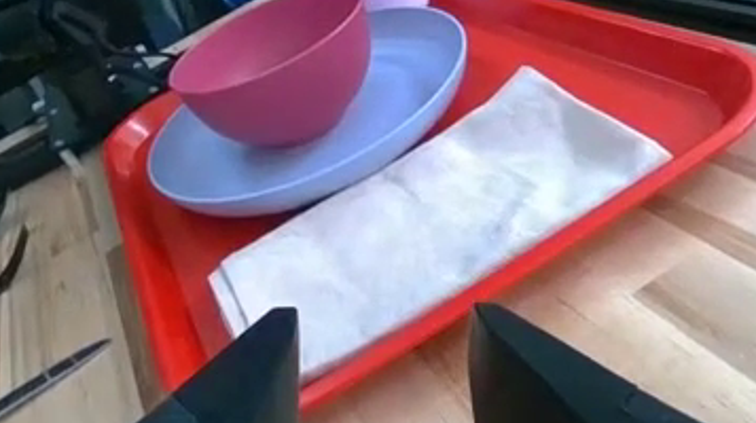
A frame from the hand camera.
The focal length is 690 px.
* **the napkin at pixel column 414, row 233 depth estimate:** 15 inches
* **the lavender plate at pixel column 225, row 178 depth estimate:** 20 inches
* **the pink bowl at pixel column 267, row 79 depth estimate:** 17 inches
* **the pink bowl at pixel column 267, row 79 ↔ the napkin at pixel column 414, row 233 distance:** 5 inches
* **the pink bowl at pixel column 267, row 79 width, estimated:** 5 inches
